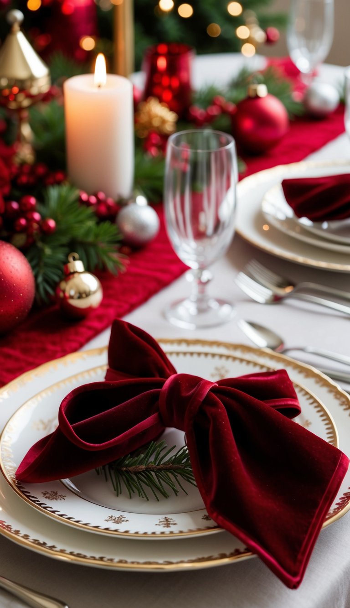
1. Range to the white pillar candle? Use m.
1.069 m
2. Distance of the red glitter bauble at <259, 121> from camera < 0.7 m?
no
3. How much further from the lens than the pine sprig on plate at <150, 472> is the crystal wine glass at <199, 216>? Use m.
0.239 m
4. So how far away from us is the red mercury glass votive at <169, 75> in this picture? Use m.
1.352 m
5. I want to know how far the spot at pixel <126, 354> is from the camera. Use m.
0.793 m
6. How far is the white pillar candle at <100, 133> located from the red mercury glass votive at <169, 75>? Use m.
0.316 m
